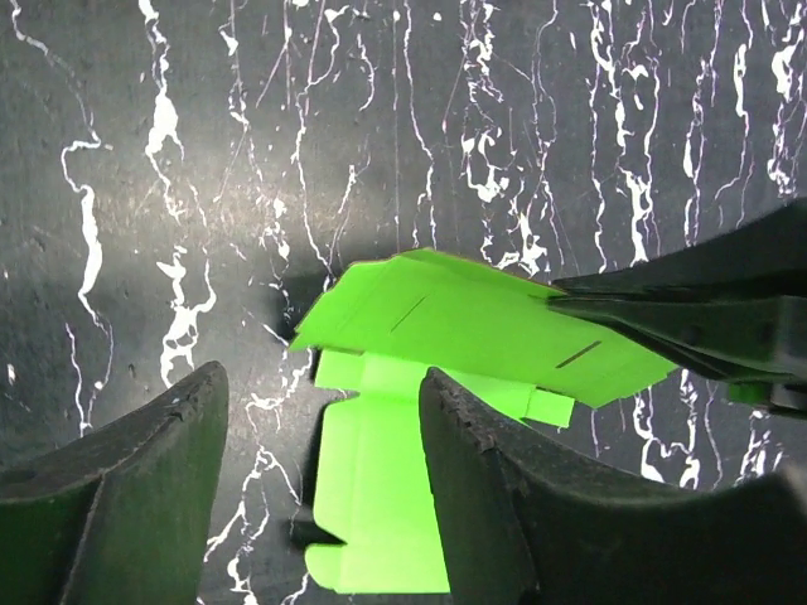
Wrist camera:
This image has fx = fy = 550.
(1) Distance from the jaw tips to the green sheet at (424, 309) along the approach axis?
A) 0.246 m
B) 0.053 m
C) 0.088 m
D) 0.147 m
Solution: C) 0.088 m
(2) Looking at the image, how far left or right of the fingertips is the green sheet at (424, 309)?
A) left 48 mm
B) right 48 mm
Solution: B) right 48 mm
